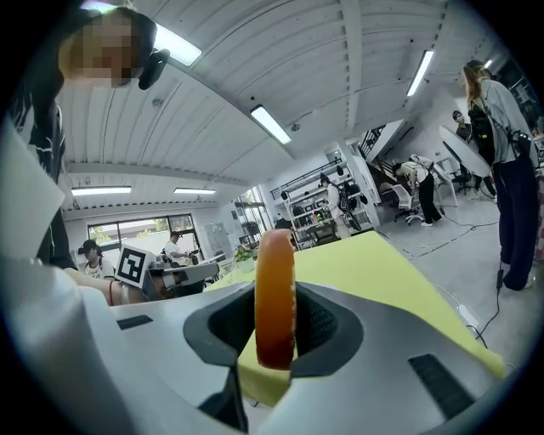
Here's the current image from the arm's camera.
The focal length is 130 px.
If I'm looking through this camera, how far away is the bread located at (275, 298)?
Options: 0.08 m | 0.20 m | 0.12 m

0.08 m

If I'm looking through this camera, how far away is the spot at pixel (270, 132)?
Options: 2.34 m | 1.64 m

2.34 m

If I'm looking through this camera, how far away is the spot at pixel (331, 159)?
Options: 22.62 m | 10.95 m | 2.57 m | 5.30 m

5.30 m

If I'm looking through this camera, how far away is the spot at pixel (335, 133)?
Options: 3.13 m | 1.92 m | 1.18 m | 5.12 m

3.13 m

